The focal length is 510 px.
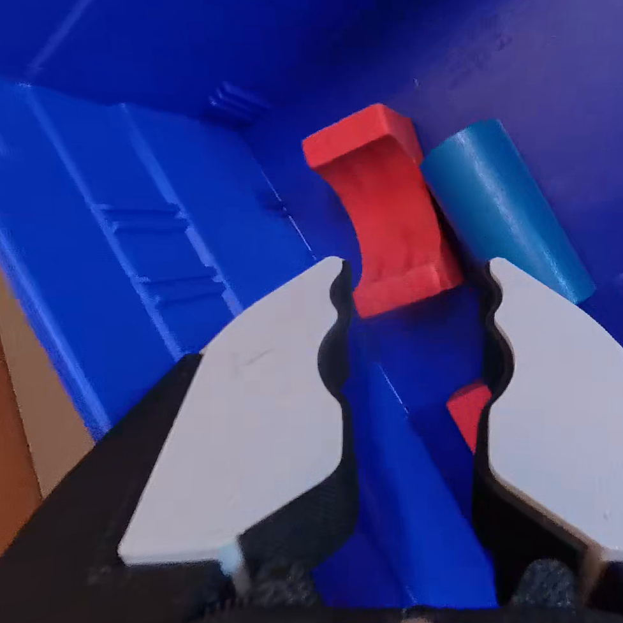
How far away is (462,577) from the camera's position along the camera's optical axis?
17.3cm

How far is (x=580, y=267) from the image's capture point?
0.141 metres

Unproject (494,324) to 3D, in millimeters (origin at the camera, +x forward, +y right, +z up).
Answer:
(97, 37, -2)

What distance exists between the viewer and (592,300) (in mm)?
155

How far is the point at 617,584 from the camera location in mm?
55

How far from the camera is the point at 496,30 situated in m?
0.158

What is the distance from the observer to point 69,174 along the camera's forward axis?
15.3 centimetres

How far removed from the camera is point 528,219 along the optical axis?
0.451 ft

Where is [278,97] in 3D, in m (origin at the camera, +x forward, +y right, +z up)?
(0.203, -0.009, 0.083)

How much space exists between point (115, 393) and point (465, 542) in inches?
5.13

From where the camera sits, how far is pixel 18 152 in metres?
0.146

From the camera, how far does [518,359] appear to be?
8.7 cm

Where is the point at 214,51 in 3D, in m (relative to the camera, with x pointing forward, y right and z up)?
(0.173, -0.028, 0.084)

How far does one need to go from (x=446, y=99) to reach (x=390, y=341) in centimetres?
9.0
